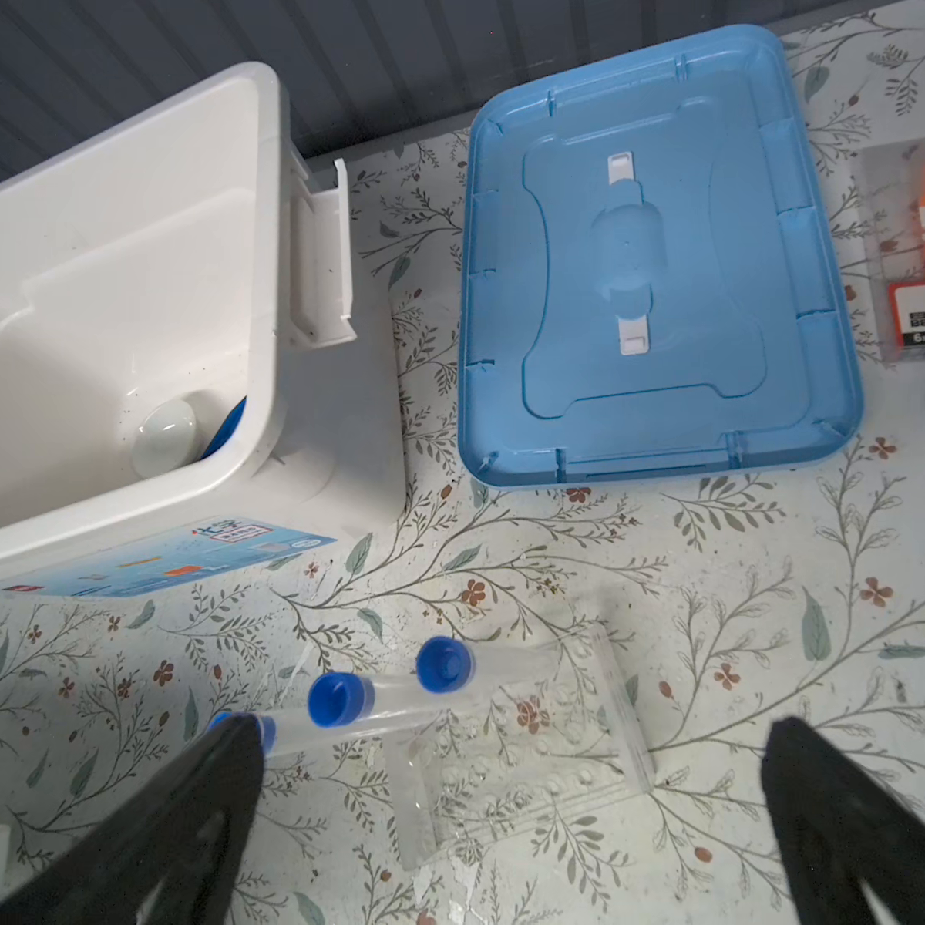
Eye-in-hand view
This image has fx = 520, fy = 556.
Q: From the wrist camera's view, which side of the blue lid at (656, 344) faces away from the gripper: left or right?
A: right
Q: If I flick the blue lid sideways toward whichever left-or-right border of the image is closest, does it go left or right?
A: right
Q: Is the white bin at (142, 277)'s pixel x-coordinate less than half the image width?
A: yes
